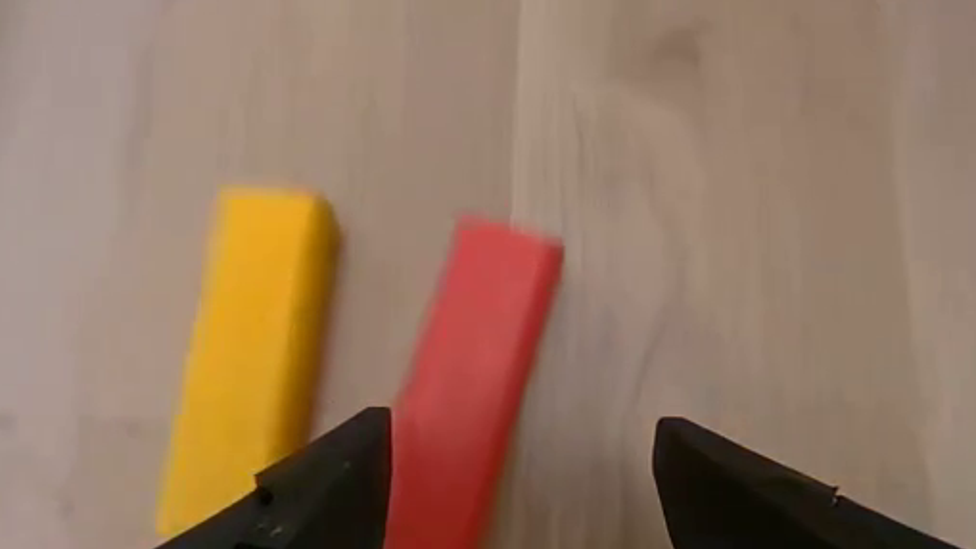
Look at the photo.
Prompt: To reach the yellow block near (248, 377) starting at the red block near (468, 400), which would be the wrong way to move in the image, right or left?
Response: right

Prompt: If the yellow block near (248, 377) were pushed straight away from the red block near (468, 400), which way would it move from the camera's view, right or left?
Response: left

